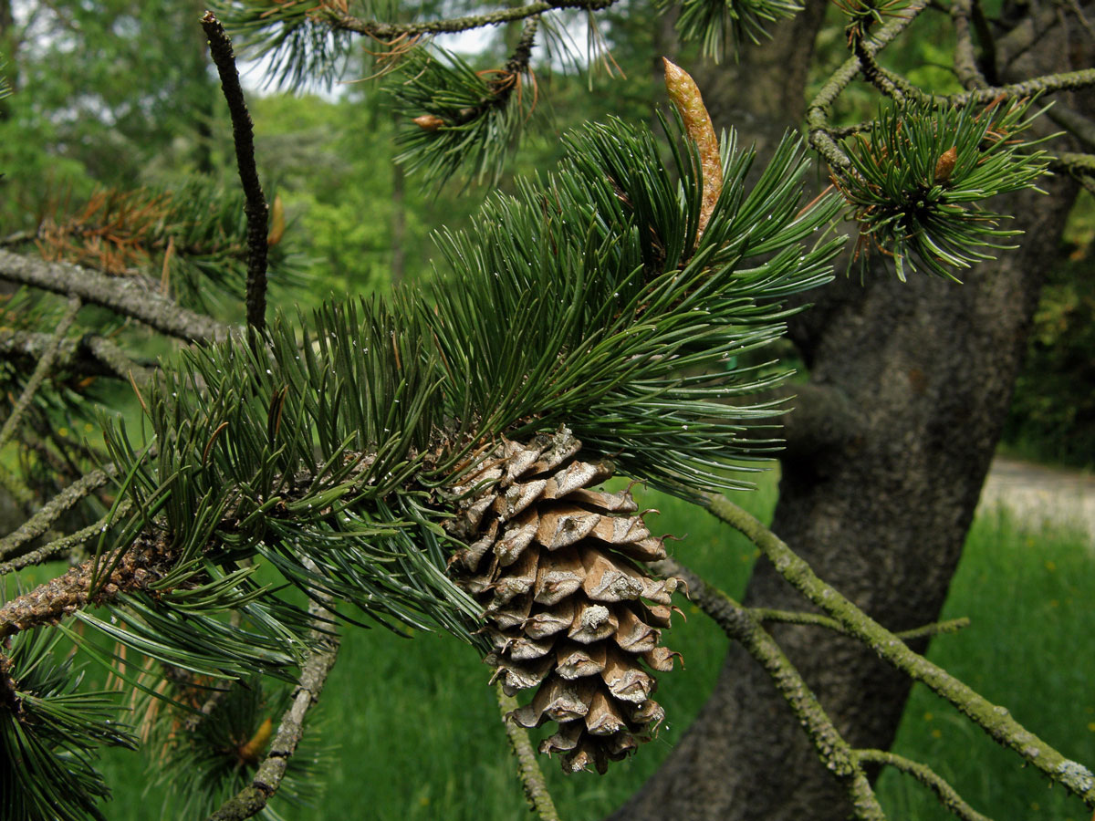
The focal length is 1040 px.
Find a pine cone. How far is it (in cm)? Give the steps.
Pixel: (565, 596)
Opposite edges: (519, 444), (618, 760)
Apparent size = √((618 − 519)² + (760 − 444)²) = 331 px
Actual size ≈ 10.8 cm
Depth = focal length × actual size / apparent size = 1040 × 10.8 / 331 = 33.9 cm
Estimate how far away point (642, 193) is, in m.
0.367
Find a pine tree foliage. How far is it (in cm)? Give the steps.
Pixel: (938, 181)
Opposite edges: (860, 228), (1035, 114)
Apparent size = √((1035 − 860)² + (228 − 114)²) = 209 px
Actual size ≈ 8.1 cm
Depth = focal length × actual size / apparent size = 1040 × 8.1 / 209 = 40.3 cm
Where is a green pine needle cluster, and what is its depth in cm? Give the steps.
Pixel: (465, 384)
Opposite edges: (126, 603), (832, 198)
Apparent size = √((832 − 126)² + (603 − 198)²) = 814 px
Actual size ≈ 27.8 cm
Depth = focal length × actual size / apparent size = 1040 × 27.8 / 814 = 35.5 cm
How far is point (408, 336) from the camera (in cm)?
34.2
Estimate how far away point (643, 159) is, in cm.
36.4
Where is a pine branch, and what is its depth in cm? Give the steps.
Pixel: (245, 171)
Opposite edges: (210, 11), (265, 327)
Apparent size = √((265 − 210)² + (327 − 11)²) = 321 px
Actual size ≈ 11.9 cm
Depth = focal length × actual size / apparent size = 1040 × 11.9 / 321 = 38.6 cm
